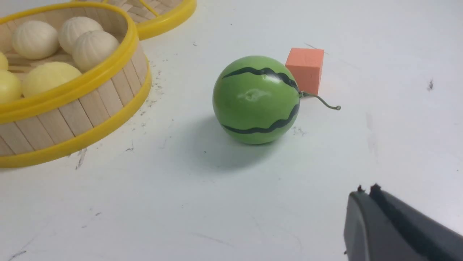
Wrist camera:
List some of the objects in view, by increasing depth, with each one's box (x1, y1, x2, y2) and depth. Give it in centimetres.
1. green toy watermelon: [213, 56, 340, 144], 24.7 cm
2. yellow bamboo steamer basket: [0, 2, 152, 168], 29.3 cm
3. yellow bun: [23, 62, 81, 98], 30.8 cm
4. orange block: [285, 48, 324, 95], 31.3 cm
5. yellow bun: [0, 70, 22, 104], 31.4 cm
6. yellow bun: [0, 52, 9, 70], 36.4 cm

